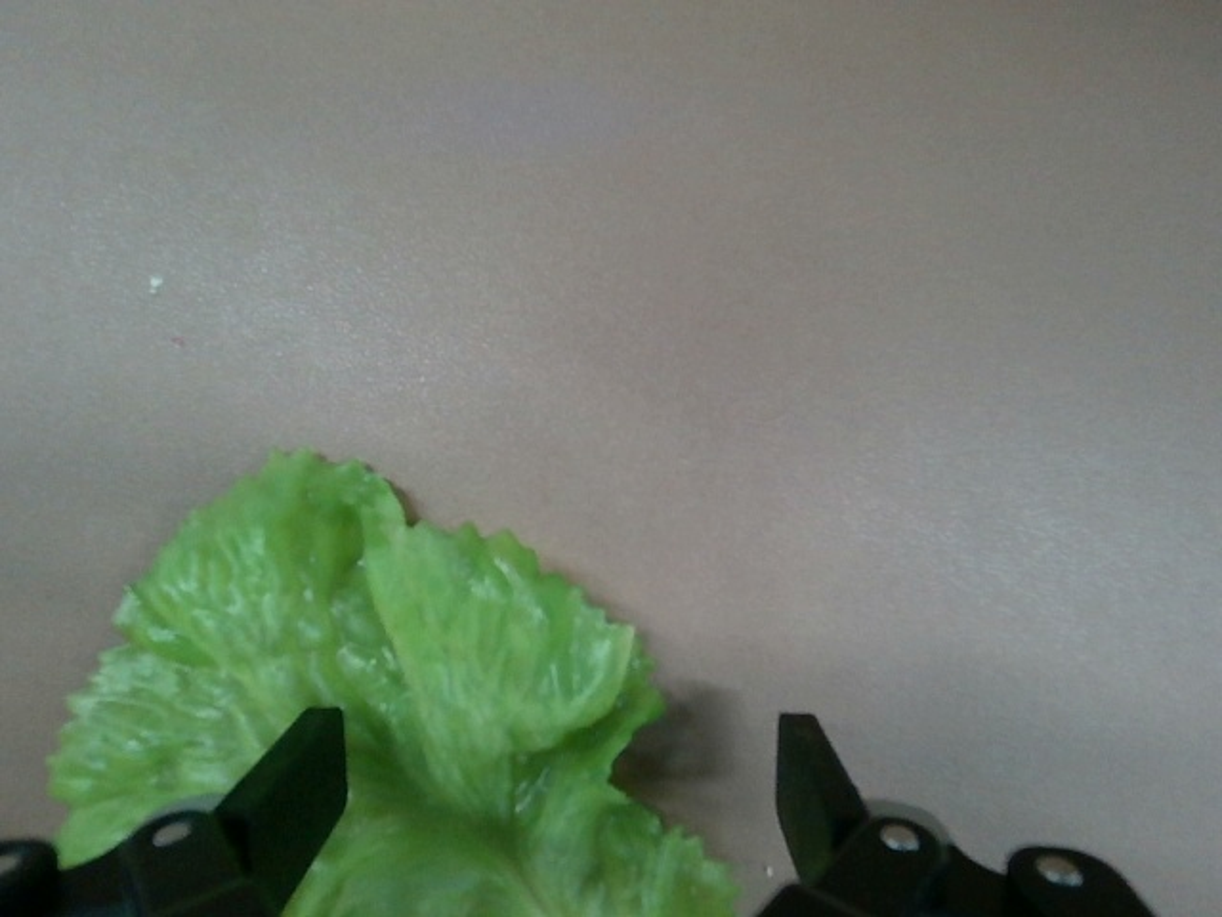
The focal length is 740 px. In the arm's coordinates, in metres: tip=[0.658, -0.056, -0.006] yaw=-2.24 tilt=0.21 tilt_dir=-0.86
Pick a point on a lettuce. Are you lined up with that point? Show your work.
Lettuce: at (493, 696)
Going straight down, the gripper lands at: (567, 730)
Gap right in the picture: about -0.014 m
Gap up in the picture: about 0.012 m
Picture right, in the arm's axes = (cos(yaw), sin(yaw)) = (cos(-2.24), sin(-2.24)) = (-0.620, -0.784)
Picture up, in the arm's axes = (-sin(yaw), cos(yaw)) = (0.784, -0.620)
Move = gap right * picture right + gap up * picture up = -0.014 * (-0.620, -0.784) + 0.012 * (0.784, -0.620) = (0.018, 0.004) m
Goal = tip + move = (0.658, -0.056) + (0.018, 0.004) = (0.676, -0.052) m
Length of the move = sqrt(0.018^2 + 0.004^2) = 0.018 m
Lined up (within 0.02 m)? 0.018 < 0.02, so yes
